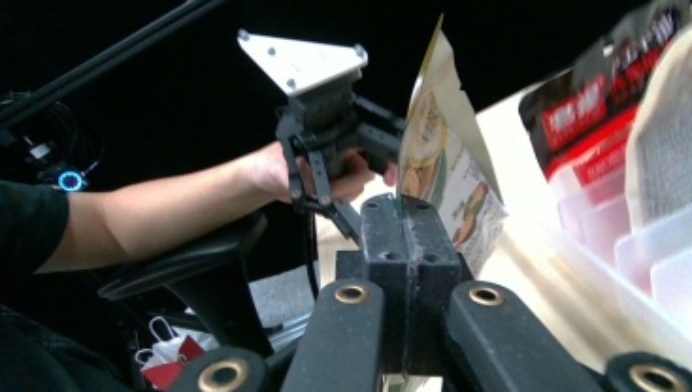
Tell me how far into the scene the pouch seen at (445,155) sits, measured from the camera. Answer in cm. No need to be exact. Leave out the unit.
14
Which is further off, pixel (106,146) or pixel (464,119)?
pixel (106,146)
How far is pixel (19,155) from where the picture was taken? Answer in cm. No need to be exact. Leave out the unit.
117
